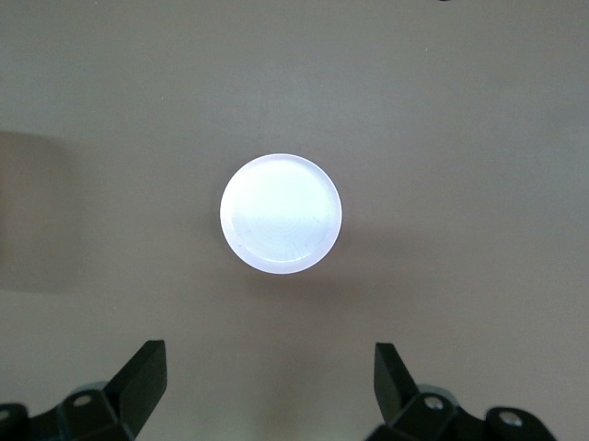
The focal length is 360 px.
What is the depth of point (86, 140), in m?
0.545
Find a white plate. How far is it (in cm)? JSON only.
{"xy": [281, 206], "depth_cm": 54.8}
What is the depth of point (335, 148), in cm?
53.8
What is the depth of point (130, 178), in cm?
55.3
